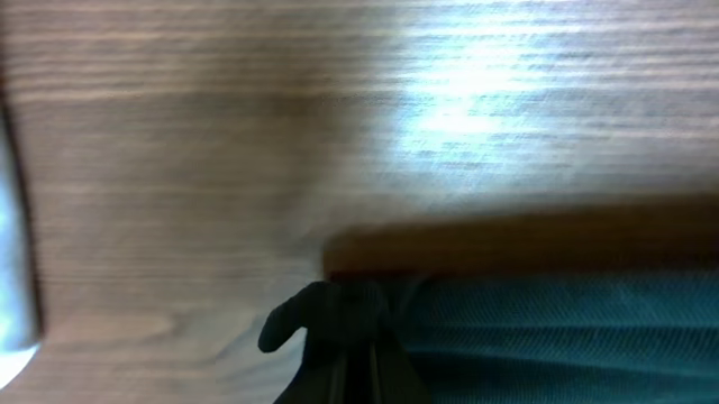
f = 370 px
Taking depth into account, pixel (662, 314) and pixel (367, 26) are 14.8 centimeters apart.
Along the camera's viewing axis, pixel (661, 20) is 12.2 centimeters out.
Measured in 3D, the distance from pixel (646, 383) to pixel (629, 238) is 6.0 centimeters.
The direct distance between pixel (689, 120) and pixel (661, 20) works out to 3.7 centimeters.
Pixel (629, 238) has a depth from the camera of 14.2 centimeters.
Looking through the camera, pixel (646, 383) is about 14.5 centimeters away.
